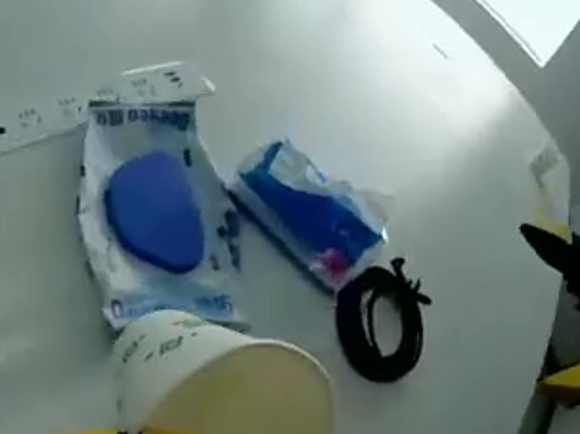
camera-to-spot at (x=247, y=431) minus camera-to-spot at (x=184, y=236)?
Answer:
-191mm
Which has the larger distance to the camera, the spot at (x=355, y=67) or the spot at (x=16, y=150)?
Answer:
The spot at (x=355, y=67)
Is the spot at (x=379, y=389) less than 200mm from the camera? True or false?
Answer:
False
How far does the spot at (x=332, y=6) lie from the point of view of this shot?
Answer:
693mm
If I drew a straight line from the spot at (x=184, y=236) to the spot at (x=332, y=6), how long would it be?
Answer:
596mm
